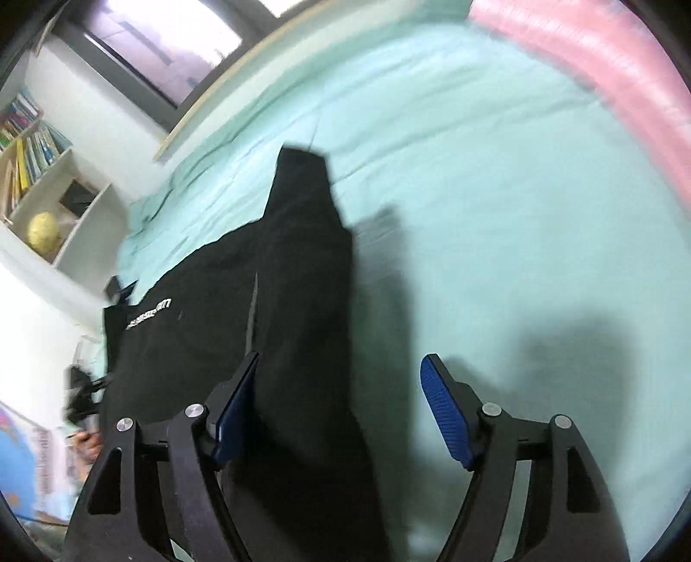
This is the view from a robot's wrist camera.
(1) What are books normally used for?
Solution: Books are normally used for reading.
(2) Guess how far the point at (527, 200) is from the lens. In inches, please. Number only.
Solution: 7.1
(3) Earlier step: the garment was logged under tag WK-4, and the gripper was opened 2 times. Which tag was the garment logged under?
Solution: The garment was logged under tag WK-4.
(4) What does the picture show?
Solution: A two-jawed gripper is over a black piece of clothing on a pale green sheet, with a window and a shelf of books in the background.
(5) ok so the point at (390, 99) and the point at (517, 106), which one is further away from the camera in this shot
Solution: point at (390, 99)
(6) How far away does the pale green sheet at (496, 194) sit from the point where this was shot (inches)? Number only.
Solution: 7.9
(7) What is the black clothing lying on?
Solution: The pale green sheet.
